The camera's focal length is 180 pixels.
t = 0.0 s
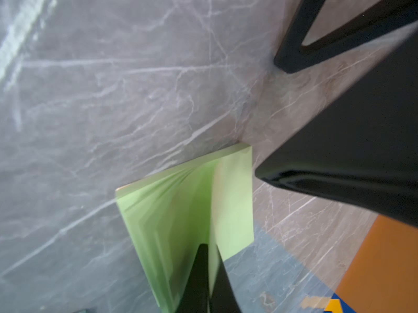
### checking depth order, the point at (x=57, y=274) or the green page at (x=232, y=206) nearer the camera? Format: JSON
{"estimate": "point at (x=57, y=274)"}

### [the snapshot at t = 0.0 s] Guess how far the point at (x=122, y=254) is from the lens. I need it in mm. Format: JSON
{"estimate_mm": 97}

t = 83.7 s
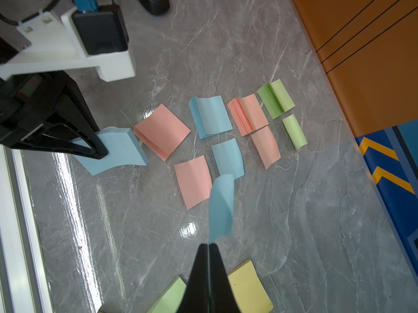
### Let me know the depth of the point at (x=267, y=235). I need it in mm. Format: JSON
{"estimate_mm": 361}

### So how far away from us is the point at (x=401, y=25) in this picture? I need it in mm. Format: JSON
{"estimate_mm": 379}

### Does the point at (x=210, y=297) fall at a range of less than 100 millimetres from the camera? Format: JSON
{"estimate": true}

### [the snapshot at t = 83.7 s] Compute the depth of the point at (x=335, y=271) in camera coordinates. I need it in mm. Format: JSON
{"estimate_mm": 390}

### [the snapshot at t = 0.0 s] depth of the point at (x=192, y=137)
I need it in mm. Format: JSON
{"estimate_mm": 96}

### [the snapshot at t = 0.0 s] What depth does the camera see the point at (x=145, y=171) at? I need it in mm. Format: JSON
{"estimate_mm": 89}

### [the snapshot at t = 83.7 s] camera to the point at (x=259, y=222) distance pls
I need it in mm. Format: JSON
{"estimate_mm": 361}

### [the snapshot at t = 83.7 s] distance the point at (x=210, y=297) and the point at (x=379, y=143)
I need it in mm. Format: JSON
{"estimate_mm": 622}

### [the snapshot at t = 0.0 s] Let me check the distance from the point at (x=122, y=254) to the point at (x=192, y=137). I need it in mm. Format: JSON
{"estimate_mm": 71}

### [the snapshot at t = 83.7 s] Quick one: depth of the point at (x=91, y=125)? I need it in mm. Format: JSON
{"estimate_mm": 195}

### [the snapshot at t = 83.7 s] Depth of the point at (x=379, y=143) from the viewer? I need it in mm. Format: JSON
{"estimate_mm": 475}

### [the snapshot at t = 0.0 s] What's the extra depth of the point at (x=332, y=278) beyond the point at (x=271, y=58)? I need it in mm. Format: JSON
{"estimate_mm": 208}

